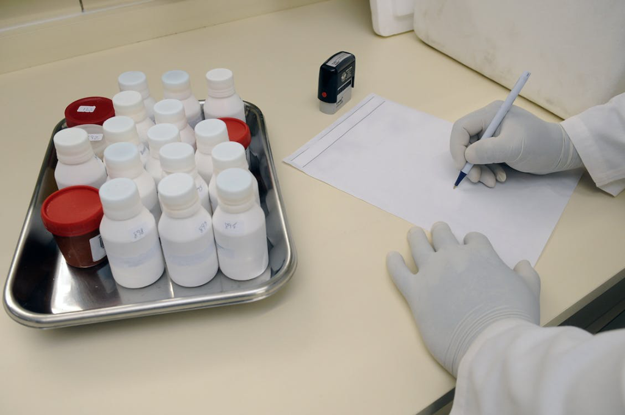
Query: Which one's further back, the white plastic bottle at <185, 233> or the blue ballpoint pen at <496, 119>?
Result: the blue ballpoint pen
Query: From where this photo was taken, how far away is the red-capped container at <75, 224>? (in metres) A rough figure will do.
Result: 0.55 metres
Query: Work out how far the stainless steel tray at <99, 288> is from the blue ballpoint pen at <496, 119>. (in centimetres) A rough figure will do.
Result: 38 centimetres
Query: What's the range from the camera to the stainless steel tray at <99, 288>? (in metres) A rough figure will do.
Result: 0.57 metres
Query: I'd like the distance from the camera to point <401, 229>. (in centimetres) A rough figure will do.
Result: 63 centimetres
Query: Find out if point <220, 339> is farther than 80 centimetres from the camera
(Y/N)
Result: N
